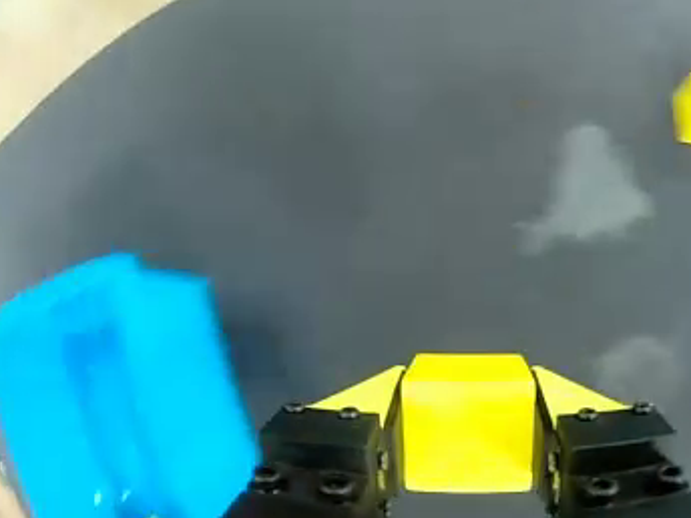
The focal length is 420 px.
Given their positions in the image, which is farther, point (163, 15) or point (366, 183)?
point (163, 15)

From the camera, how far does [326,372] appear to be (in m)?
0.207

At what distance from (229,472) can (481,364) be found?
130 mm

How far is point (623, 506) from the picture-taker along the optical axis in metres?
0.052

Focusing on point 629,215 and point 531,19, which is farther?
point 531,19

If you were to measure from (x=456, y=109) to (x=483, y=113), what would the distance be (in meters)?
0.014

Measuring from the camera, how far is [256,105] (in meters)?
0.238

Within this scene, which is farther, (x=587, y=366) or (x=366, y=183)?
(x=366, y=183)

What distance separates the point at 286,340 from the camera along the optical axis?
0.703 feet

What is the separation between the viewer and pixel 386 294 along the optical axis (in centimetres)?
20.4

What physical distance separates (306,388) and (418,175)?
12.2 cm

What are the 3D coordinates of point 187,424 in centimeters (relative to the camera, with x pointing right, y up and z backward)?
(-7.0, -6.9, -16.2)

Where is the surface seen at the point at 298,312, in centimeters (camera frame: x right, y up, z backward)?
(-2.5, -2.7, -21.4)

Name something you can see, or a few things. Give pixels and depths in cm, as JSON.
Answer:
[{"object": "yellow cube", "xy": [469, 430], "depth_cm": 10.1}]

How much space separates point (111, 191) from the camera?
261 millimetres

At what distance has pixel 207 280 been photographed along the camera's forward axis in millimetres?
230

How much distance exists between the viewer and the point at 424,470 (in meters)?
0.102

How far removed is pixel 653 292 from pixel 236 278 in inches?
8.53
